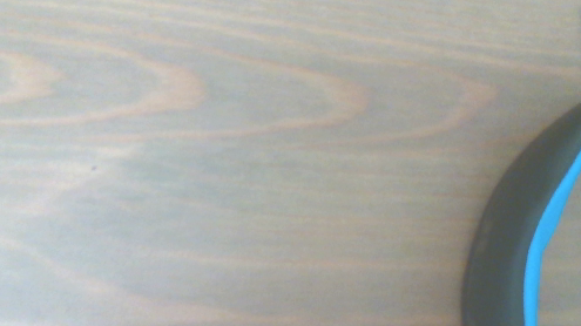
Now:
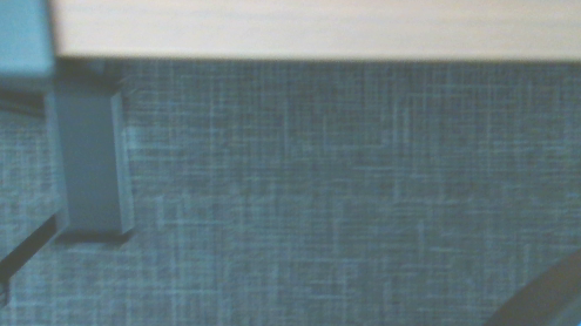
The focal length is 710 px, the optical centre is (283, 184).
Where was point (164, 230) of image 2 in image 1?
out of view
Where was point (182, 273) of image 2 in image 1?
out of view
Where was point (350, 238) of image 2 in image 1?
out of view
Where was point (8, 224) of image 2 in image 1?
out of view
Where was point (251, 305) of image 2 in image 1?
out of view
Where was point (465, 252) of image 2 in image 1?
out of view
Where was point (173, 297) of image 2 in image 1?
out of view
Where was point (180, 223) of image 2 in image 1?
out of view
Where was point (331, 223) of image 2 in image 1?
out of view
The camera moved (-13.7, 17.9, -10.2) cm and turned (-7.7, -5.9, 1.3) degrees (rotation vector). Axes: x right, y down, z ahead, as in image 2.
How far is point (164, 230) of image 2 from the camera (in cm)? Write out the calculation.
In image 1: out of view, so can't triangulate
Depth ≈ 95.2 cm
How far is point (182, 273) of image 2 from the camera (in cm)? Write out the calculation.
In image 1: out of view, so can't triangulate
Depth ≈ 95.9 cm
